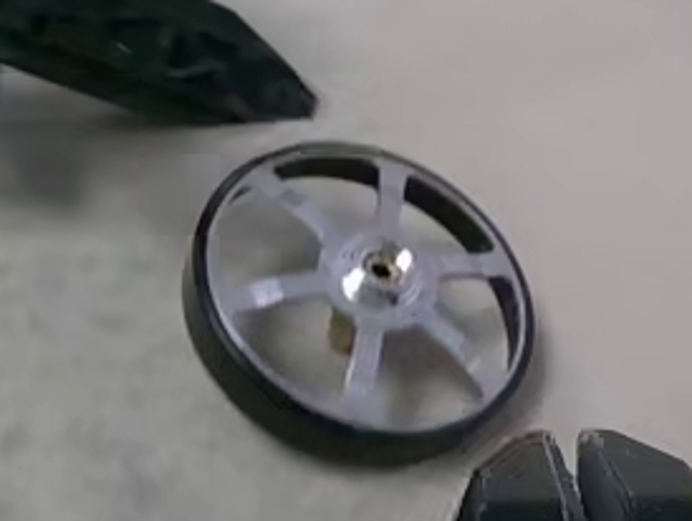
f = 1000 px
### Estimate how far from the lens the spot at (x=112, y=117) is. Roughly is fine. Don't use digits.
twenty-eight centimetres

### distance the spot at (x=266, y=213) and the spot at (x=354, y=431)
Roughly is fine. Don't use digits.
seven centimetres

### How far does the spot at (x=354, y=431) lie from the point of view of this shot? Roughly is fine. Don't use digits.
twenty-one centimetres

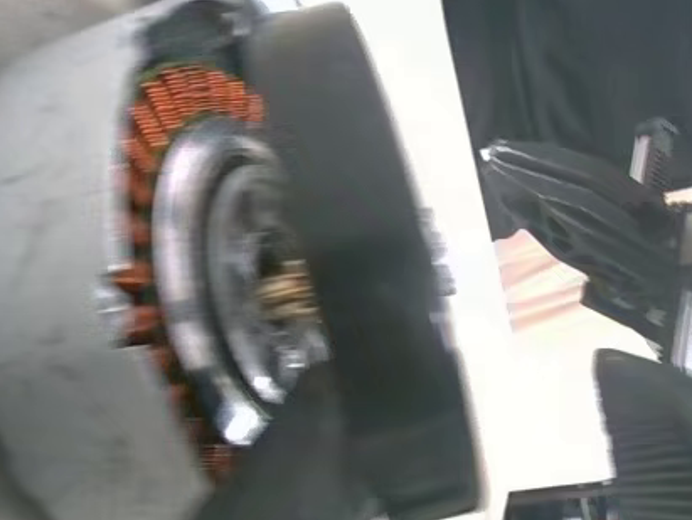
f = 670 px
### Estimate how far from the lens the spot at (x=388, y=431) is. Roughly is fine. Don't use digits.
eight centimetres

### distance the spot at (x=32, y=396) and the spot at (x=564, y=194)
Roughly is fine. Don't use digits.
seventeen centimetres

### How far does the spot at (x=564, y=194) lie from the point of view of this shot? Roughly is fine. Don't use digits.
twenty-one centimetres

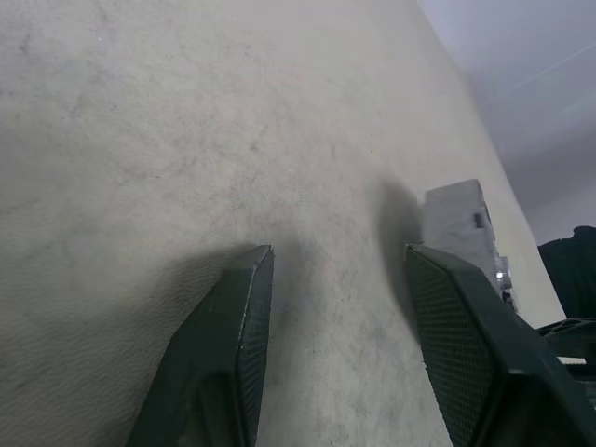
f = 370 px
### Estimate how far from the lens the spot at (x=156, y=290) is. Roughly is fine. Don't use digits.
eight centimetres

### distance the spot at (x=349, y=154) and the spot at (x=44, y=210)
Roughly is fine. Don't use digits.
thirteen centimetres

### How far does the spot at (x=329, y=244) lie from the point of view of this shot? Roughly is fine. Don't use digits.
fourteen centimetres

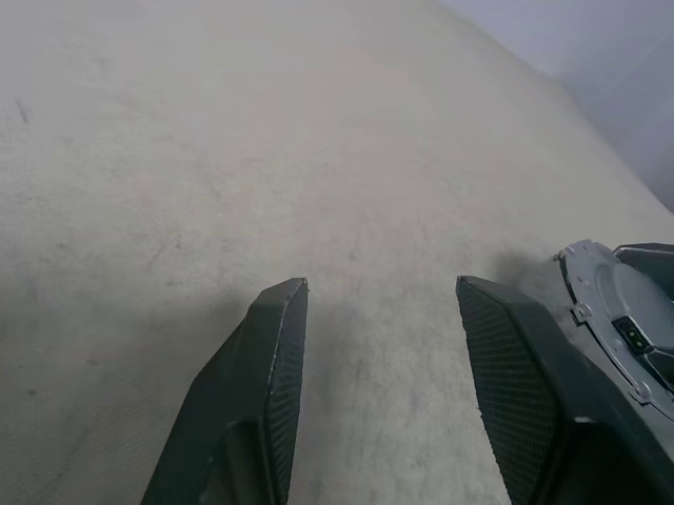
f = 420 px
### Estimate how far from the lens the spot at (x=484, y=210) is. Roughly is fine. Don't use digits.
twenty-five centimetres

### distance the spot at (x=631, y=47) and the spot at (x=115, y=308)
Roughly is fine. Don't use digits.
one hundred four centimetres

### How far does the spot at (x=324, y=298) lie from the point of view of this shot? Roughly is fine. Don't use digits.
fourteen centimetres

